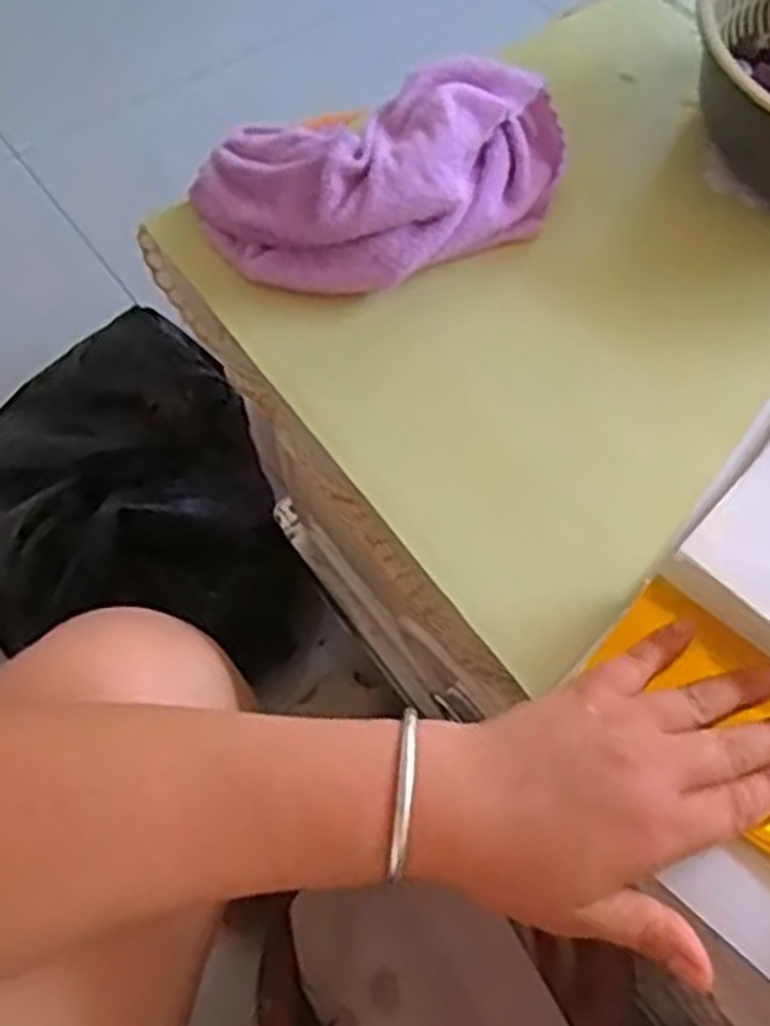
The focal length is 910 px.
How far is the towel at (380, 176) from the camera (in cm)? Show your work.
Endpoints: (211, 244), (561, 123)
Real size ≈ 20.6 cm
Size in pixels = √((561 − 211)² + (244 − 123)²) = 370 px
Distance = focal length × real size ÷ size in pixels = 910 × 20.6 ÷ 370 = 50.7 cm
